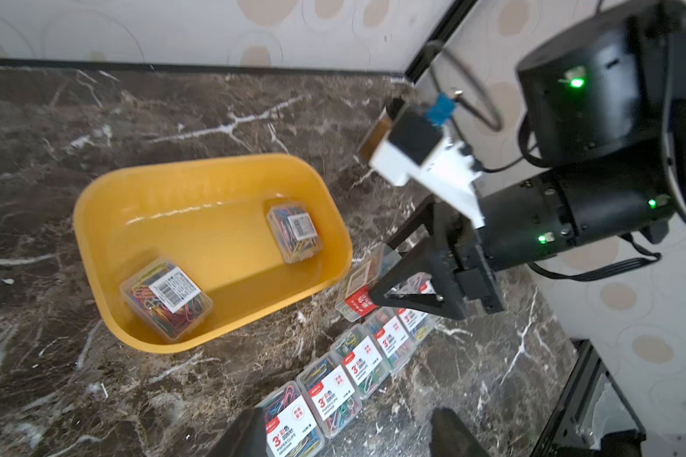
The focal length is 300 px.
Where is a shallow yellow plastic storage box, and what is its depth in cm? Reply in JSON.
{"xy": [184, 212], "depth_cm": 33.7}
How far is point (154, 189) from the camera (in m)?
0.296
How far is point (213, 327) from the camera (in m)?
0.307
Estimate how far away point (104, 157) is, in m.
0.324
